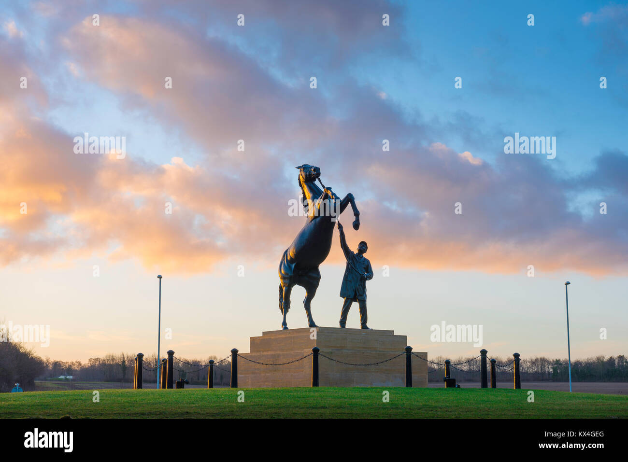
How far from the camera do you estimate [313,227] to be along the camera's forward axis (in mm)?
23562

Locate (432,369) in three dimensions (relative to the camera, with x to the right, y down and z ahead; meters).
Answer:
(5.51, 6.42, 35.22)

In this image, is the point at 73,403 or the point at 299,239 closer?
the point at 73,403

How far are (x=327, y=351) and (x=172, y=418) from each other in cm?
959

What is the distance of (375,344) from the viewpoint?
24.7 m

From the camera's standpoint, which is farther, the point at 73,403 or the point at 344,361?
the point at 344,361

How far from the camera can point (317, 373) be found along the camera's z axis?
22.2m

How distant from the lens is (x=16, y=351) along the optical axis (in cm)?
6500

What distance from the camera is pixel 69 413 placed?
1533cm

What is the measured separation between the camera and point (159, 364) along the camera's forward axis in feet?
138

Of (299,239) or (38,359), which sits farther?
(38,359)

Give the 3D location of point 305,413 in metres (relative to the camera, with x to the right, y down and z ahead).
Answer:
(-0.17, 3.72, 15.48)

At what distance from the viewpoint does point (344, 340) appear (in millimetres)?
24094

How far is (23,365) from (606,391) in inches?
1832

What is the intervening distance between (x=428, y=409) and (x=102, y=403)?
7.42 m

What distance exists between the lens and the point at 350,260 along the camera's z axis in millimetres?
24828

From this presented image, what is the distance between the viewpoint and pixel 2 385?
61.5 meters

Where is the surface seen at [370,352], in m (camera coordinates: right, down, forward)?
(1.80, 3.90, 24.27)

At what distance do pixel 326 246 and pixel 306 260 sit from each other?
89 cm

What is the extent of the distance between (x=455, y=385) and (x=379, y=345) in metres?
3.55

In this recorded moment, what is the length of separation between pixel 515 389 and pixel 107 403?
507 inches

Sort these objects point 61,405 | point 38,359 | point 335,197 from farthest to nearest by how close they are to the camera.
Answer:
point 38,359 > point 335,197 > point 61,405
